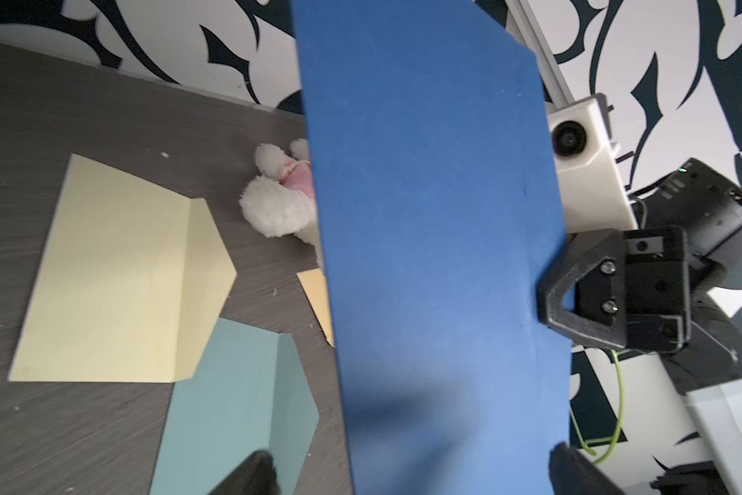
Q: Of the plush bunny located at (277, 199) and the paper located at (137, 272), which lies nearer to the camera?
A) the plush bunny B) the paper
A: B)
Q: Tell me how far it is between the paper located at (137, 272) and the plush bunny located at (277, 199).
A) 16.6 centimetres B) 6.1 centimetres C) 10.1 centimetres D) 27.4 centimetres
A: A)
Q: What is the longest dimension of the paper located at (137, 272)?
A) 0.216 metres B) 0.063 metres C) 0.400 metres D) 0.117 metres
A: A)
